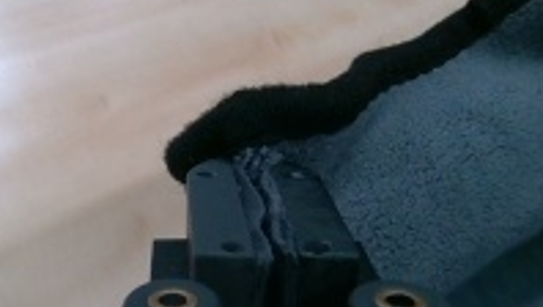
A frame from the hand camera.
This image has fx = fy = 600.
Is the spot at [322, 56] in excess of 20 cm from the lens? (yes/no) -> yes
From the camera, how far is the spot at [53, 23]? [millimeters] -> roughly 282 mm
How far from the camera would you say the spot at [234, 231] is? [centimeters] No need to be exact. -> roughly 9 cm
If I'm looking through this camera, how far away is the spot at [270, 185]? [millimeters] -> roughly 108 mm
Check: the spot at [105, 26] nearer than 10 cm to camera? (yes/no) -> no
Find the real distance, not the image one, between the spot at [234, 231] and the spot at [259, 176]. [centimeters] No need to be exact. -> roughly 3 cm
